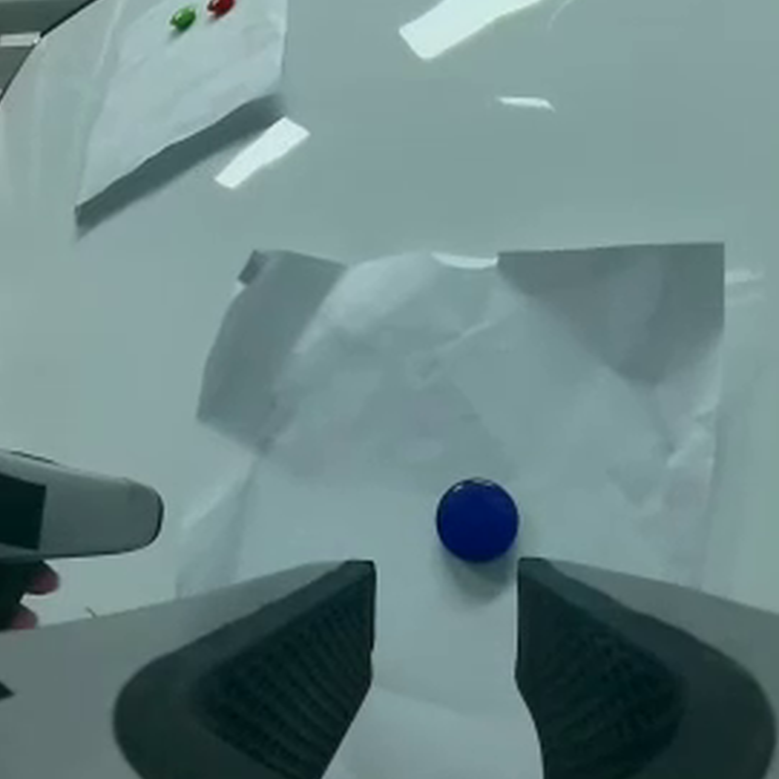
Measured from the camera, the paper at pixel 481,366 is 164 millimetres away.
The distance between the lens and the blue magnet at pixel 481,521 is 145 millimetres.
To fit around the blue magnet at pixel 481,521, the fingers should spread 29 millimetres.
